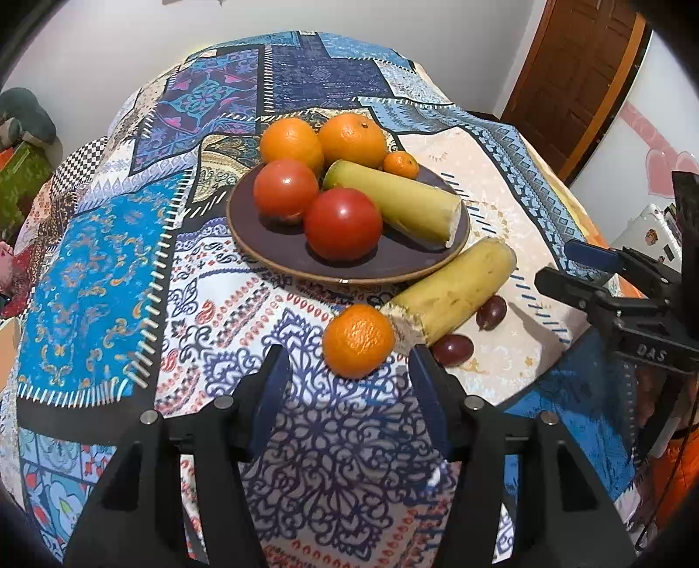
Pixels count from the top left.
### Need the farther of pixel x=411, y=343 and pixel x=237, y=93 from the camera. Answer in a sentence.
Of pixel x=411, y=343 and pixel x=237, y=93, the camera is farther from pixel x=237, y=93.

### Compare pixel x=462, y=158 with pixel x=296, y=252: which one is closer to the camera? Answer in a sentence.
Comparing how far pixel x=462, y=158 and pixel x=296, y=252 are from the camera, the nearer is pixel x=296, y=252.

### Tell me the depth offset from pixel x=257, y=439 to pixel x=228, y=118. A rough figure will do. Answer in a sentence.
Pixel x=228, y=118 is farther from the camera than pixel x=257, y=439 by 22 cm.

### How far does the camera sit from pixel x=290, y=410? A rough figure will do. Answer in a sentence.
In camera coordinates, pixel x=290, y=410 has a depth of 12 cm.

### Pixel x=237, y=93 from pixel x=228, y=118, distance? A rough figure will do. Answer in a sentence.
A string stretched from pixel x=237, y=93 to pixel x=228, y=118 would measure 8 cm.

